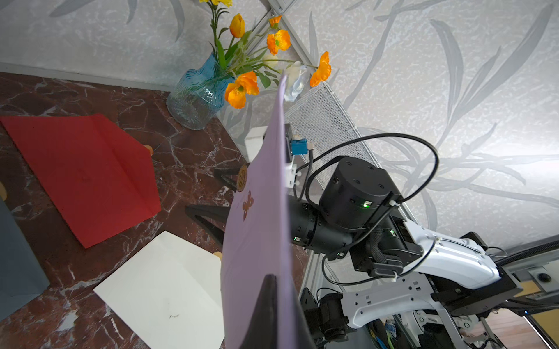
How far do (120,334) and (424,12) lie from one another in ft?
3.068

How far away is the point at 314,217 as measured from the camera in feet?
0.805

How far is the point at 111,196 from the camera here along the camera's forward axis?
34.6 centimetres

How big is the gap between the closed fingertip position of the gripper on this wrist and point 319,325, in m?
0.521

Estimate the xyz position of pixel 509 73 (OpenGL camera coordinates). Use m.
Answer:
(0.614, 0.251, -0.520)

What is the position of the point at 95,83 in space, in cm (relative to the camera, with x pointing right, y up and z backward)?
(-40.2, 18.6, -43.0)

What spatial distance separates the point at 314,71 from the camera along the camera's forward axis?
0.464 meters

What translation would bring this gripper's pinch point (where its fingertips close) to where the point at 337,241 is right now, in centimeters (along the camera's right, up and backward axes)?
(7.2, -2.8, -14.6)

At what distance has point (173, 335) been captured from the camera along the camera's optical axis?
0.319 metres

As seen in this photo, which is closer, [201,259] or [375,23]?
[201,259]

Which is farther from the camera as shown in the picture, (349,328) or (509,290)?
(349,328)

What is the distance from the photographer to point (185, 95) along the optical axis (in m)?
0.534

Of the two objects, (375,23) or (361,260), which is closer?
(361,260)

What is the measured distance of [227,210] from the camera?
21.6 centimetres

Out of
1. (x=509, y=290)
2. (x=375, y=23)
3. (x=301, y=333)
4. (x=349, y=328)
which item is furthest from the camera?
(x=375, y=23)

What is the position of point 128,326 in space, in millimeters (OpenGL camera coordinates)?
(-217, -208, -284)

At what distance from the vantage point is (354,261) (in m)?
0.257

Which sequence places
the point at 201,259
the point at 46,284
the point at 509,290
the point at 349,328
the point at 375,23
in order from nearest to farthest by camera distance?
1. the point at 46,284
2. the point at 509,290
3. the point at 201,259
4. the point at 349,328
5. the point at 375,23

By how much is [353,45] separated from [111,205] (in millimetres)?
740

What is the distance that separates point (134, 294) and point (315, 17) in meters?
0.811

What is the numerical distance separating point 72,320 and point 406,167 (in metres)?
0.825

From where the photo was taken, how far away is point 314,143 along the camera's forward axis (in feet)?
2.347

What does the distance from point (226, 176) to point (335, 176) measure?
0.540 ft

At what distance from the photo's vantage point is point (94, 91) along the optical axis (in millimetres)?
419

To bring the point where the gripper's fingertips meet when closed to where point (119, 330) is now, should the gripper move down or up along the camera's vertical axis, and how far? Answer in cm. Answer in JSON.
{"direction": "down", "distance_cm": 15.6}

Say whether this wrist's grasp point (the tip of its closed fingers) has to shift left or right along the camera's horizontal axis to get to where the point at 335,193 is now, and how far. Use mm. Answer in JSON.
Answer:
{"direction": "right", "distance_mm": 61}

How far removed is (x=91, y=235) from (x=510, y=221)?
104.2 centimetres
